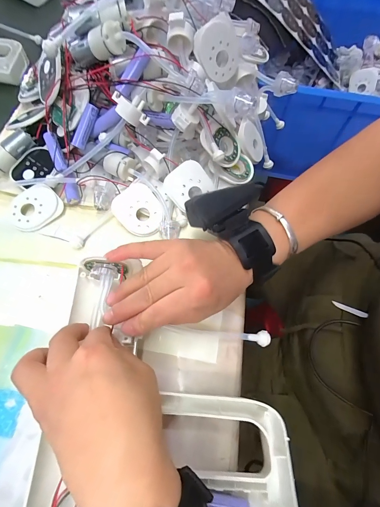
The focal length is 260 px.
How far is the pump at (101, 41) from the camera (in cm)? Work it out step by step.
Endpoints: (71, 57), (124, 36)
Physical span ≈ 5.8 cm
Apparent span = √((124 − 71)² + (57 − 36)²) = 57 px
Distance from the camera = focal length × physical span / apparent span = 260 × 5.8 / 57 = 26.5 cm
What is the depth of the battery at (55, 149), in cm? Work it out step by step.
Endpoints: (46, 131), (63, 171)
Physical span ≈ 5.0 cm
Apparent span = √((63 − 46)² + (171 − 131)²) = 43 px
Distance from the camera = focal length × physical span / apparent span = 260 × 5.0 / 43 = 30.2 cm
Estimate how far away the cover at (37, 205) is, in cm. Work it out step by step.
Endpoints: (12, 223), (57, 194)
Physical span ≈ 6.0 cm
Apparent span = √((57 − 12)² + (223 − 194)²) = 54 px
Distance from the camera = focal length × physical span / apparent span = 260 × 6.0 / 54 = 28.9 cm
